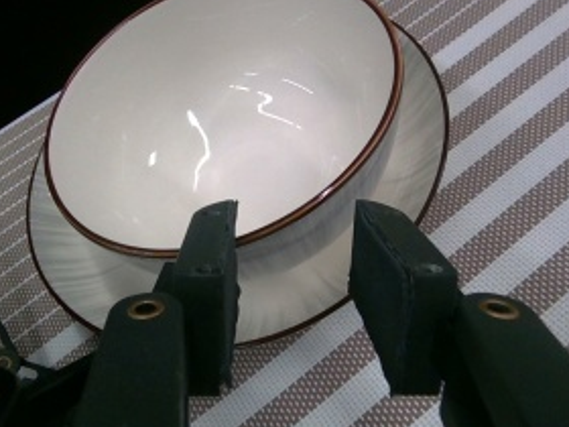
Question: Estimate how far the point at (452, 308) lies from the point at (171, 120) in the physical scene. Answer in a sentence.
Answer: The real-world distance between the point at (171, 120) and the point at (452, 308) is approximately 15.0 centimetres.

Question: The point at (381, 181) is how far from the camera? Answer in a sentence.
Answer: The photo places the point at (381, 181) at a depth of 17.8 centimetres.

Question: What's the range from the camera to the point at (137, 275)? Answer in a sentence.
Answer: Measured from the camera, the point at (137, 275) is 18.1 centimetres away.

